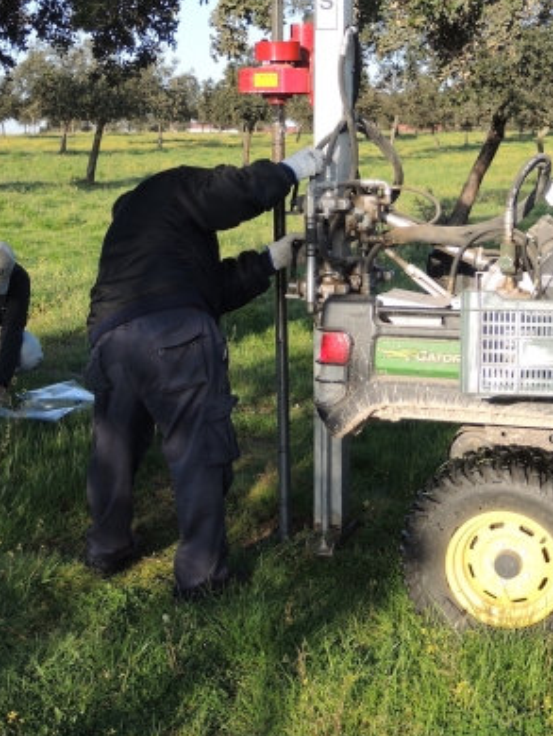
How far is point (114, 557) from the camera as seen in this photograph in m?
5.05

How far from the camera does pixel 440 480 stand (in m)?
4.35

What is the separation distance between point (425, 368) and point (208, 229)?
1.23m

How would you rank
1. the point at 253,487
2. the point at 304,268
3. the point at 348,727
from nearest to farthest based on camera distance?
1. the point at 348,727
2. the point at 304,268
3. the point at 253,487

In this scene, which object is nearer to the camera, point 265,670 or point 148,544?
point 265,670

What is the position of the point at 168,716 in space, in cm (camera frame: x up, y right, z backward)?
(-111, -35, -373)

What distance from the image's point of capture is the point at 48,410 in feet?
24.0

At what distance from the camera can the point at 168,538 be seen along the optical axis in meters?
5.55

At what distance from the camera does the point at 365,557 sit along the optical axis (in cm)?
508

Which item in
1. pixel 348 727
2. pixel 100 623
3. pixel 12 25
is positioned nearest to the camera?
pixel 348 727

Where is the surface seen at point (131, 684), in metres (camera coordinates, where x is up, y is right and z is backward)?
(-1.04, -0.48, -3.84)

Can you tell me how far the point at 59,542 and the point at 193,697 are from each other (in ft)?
6.00

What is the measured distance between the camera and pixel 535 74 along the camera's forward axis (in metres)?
18.5

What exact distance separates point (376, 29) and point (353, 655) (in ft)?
18.0

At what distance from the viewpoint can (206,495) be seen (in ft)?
15.5

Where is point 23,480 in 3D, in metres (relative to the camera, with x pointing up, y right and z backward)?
(-0.57, -1.29, -5.79)

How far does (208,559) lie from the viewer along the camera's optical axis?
471cm

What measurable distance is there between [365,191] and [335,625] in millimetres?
1960

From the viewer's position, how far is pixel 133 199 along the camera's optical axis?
5046mm

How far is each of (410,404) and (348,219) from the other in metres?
1.00

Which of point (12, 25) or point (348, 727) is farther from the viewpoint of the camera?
point (12, 25)

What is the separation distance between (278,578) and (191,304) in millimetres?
1219
